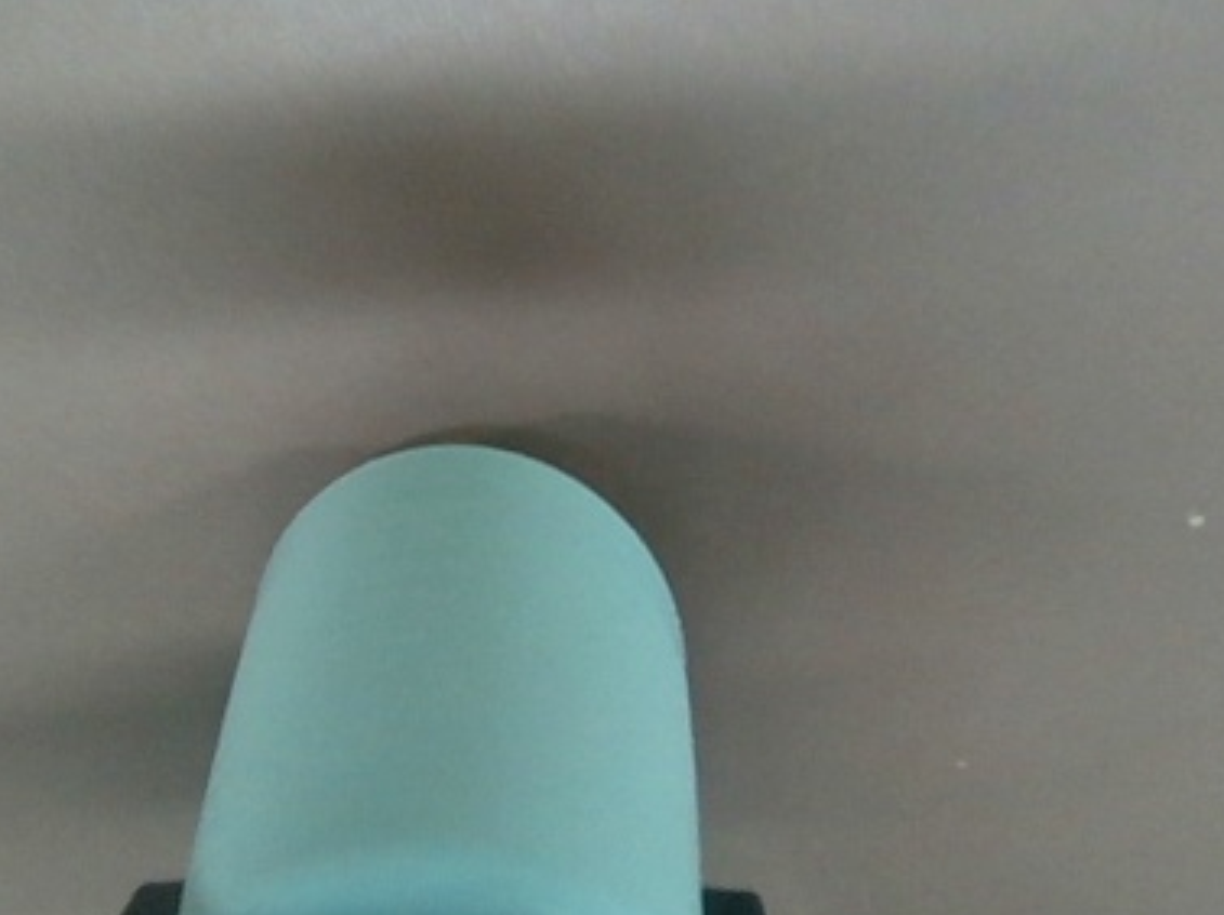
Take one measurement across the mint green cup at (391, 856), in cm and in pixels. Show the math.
Actual size ≈ 5.7 cm
Edges: (193, 856), (696, 856)
Size in the image = 696 − 193 = 503 px
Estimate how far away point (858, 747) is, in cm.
22.3
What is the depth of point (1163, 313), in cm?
19.6
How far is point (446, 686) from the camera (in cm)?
15.0
